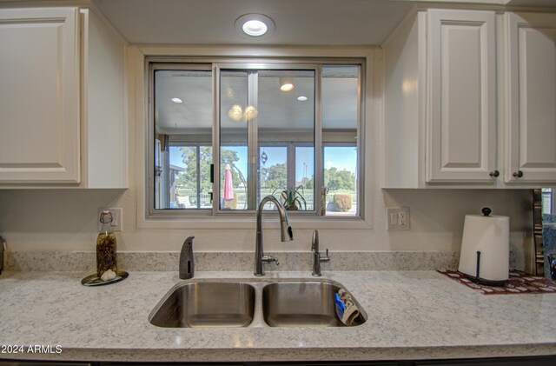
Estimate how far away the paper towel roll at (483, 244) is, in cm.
115.6
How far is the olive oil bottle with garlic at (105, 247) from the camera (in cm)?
126.6
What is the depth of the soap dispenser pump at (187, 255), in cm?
124.2
